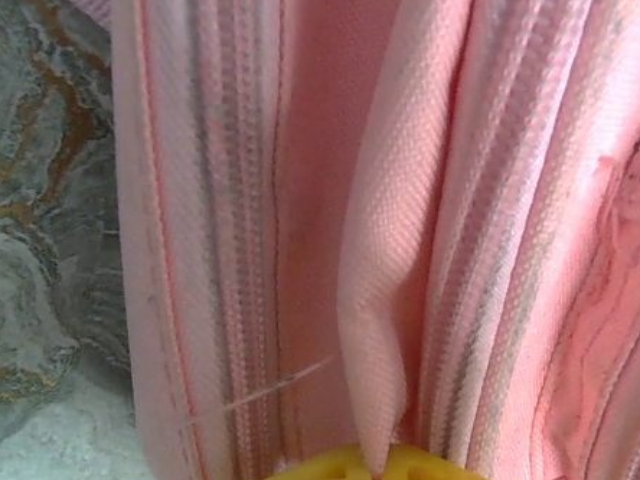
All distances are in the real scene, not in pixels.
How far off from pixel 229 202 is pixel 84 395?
51 millimetres

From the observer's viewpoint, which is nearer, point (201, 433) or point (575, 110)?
point (575, 110)

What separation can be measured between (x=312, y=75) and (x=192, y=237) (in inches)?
1.15

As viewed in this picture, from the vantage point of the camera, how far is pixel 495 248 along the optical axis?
0.236 ft

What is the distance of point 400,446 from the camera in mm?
86

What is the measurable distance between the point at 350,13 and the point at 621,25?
3.5 cm

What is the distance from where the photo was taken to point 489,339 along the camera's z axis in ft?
0.256

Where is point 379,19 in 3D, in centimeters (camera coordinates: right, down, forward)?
(0.8, -3.0, 7.7)

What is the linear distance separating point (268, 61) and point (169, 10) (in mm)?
14

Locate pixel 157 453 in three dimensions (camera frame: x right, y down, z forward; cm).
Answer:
(-2.9, 3.8, 10.1)

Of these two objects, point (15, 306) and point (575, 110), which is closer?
point (575, 110)

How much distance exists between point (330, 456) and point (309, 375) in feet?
0.052

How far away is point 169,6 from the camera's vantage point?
7.4 cm

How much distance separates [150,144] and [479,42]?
0.148ft

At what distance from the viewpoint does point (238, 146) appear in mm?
82

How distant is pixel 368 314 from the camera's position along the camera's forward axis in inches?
2.87

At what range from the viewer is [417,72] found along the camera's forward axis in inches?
2.54

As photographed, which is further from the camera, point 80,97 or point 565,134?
point 80,97

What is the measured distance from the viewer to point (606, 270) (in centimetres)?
9.5

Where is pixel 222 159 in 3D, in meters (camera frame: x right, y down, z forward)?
(-0.014, -0.011, 0.082)

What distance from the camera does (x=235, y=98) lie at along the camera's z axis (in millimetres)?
79
